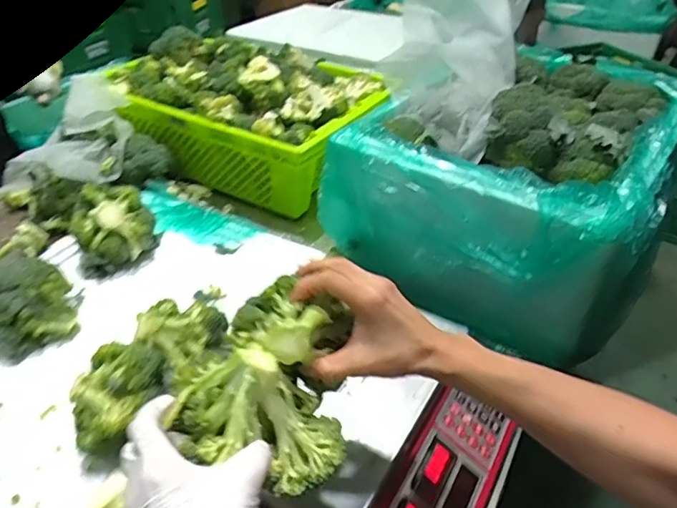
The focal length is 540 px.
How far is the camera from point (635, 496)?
373 millimetres

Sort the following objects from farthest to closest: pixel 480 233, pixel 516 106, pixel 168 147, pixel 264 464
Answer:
pixel 168 147 > pixel 516 106 > pixel 480 233 > pixel 264 464

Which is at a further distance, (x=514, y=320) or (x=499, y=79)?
(x=499, y=79)

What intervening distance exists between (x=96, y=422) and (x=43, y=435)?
0.122 meters

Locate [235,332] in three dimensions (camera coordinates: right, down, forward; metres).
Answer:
(-0.088, 0.067, 0.459)

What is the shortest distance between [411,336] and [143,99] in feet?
2.691

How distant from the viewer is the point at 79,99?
1.055 metres

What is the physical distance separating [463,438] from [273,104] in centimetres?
67.8

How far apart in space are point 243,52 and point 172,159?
0.266 meters

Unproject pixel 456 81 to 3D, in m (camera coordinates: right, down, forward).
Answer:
(0.188, -0.273, 0.850)

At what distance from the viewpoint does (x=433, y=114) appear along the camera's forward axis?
839 millimetres

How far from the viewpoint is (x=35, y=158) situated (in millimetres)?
929

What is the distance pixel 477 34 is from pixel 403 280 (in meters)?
0.405

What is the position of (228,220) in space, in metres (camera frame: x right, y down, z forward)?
(-0.189, -0.057, 0.922)

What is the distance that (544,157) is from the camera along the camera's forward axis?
74.3cm

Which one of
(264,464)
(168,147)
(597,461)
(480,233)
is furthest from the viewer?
(168,147)

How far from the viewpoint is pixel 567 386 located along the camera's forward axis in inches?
15.66

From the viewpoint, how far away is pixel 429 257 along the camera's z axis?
745 mm

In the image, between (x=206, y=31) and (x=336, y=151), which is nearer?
(x=336, y=151)

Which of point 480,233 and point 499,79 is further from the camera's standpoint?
point 499,79

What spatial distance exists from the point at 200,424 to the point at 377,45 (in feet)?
4.646

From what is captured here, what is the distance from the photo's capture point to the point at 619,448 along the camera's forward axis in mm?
368

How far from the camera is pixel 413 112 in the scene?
33.75 inches
